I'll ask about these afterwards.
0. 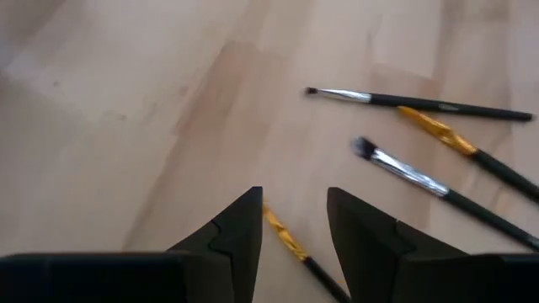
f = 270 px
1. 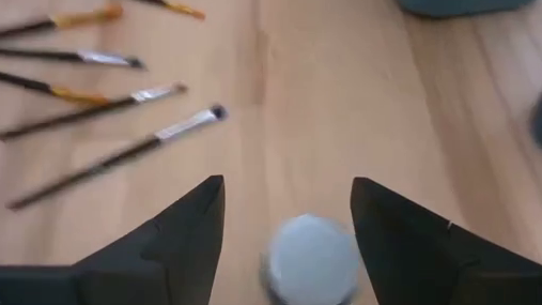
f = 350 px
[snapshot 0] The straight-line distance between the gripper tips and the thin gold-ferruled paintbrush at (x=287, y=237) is 30 mm.
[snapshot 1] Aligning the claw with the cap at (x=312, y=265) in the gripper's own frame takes 17 mm to the right and 68 mm down.
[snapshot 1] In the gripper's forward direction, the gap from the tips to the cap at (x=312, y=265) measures 60 mm.
